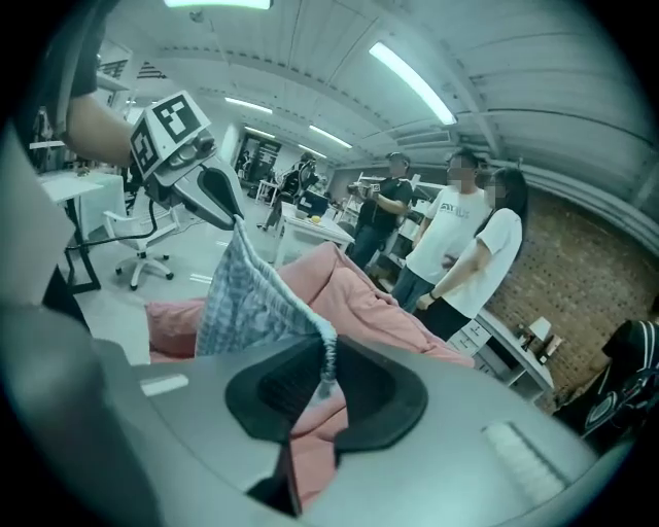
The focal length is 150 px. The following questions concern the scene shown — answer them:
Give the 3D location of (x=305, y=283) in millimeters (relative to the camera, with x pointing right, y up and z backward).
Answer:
(-100, -91, -531)

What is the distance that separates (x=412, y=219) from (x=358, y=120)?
2434 mm

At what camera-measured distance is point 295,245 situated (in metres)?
1.250

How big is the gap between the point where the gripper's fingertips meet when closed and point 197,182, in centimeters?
23.4

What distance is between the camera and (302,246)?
1.299 metres

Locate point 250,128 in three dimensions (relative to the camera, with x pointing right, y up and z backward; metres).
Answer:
(-2.669, 4.160, -3.742)

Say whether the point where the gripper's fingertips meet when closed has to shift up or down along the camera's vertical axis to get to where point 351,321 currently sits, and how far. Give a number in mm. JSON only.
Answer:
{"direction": "down", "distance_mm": 134}

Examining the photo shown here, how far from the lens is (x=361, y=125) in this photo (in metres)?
2.769

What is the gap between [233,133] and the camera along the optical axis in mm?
3512

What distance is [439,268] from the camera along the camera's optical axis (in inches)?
37.01

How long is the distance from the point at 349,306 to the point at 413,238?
2.081m

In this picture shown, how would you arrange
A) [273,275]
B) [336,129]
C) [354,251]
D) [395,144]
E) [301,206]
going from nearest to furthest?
[273,275], [301,206], [354,251], [395,144], [336,129]

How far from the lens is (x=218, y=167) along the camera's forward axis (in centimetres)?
17.5

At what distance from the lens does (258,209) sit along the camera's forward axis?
388.2cm

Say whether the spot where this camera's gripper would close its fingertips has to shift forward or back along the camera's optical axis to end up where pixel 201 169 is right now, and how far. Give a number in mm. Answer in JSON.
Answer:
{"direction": "forward", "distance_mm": 48}

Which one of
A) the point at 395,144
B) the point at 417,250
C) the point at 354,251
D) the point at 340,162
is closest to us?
the point at 417,250

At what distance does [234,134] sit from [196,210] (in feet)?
19.332

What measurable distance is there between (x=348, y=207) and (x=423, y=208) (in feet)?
7.129

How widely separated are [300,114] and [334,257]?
15.723 feet

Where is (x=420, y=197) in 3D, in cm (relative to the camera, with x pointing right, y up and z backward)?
(156.0, 109.0, -247.2)

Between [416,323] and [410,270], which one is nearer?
[416,323]

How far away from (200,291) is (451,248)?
6.343 ft

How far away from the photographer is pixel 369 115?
2.239m

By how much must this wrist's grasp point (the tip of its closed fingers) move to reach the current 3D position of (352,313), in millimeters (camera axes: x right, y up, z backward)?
(63, -112, -333)

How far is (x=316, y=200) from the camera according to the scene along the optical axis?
51.83 inches

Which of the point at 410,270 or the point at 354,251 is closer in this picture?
the point at 410,270

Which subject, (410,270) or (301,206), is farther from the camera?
(301,206)
